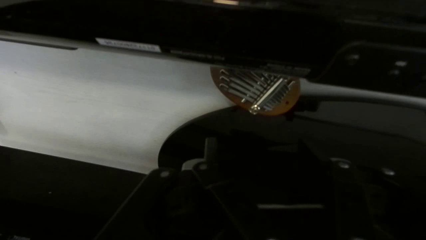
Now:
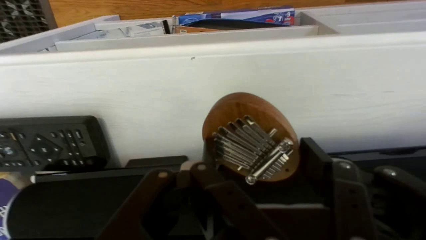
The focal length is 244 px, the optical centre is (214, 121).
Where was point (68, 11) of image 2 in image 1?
out of view
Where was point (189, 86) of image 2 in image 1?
out of view
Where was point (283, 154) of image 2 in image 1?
moved
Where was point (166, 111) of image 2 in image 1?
out of view
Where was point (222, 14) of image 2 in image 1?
out of view
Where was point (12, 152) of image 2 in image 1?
out of view
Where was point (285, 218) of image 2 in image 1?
on the gripper
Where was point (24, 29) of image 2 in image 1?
out of view
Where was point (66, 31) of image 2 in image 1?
out of view
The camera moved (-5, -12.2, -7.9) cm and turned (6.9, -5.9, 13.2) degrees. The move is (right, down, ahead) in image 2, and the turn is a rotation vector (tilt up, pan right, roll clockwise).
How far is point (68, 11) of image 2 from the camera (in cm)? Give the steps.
Same point in image 1: out of view, so can't triangulate
Depth by eye ≈ 82.5 cm
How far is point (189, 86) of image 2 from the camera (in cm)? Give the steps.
Same point in image 1: out of view, so can't triangulate
Depth by eye ≈ 21.3 cm
